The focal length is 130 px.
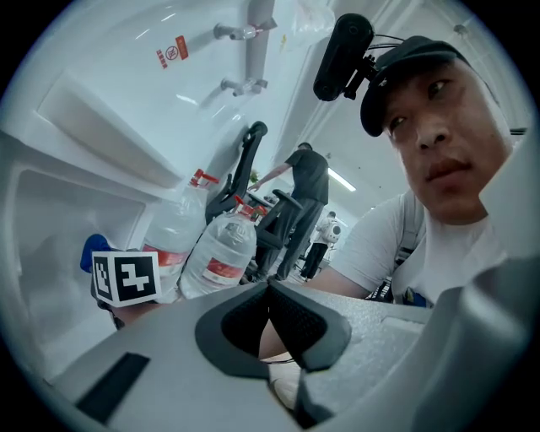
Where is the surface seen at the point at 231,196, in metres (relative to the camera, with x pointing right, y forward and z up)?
(-0.233, 0.767, 0.121)

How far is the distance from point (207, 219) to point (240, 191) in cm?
29.0

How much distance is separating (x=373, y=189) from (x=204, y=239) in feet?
18.058

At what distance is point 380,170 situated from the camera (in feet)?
10.108

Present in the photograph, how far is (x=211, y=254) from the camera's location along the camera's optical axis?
0.482m

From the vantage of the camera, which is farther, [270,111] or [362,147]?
[362,147]

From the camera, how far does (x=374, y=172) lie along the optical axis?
330.5cm

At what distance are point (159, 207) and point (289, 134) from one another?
12.012ft

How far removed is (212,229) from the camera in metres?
0.502

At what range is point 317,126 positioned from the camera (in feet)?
7.989

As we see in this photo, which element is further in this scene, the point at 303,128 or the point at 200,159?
the point at 303,128

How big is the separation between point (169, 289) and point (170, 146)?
478 mm

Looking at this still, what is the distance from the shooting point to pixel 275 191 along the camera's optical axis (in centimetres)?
81.1

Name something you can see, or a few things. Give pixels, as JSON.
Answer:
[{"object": "cloth", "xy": [94, 251]}]

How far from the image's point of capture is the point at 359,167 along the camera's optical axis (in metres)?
3.491

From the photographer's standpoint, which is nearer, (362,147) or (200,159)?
(200,159)

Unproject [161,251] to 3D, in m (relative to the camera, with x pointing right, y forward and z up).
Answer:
(-0.309, 0.295, -0.102)

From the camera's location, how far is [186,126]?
171mm
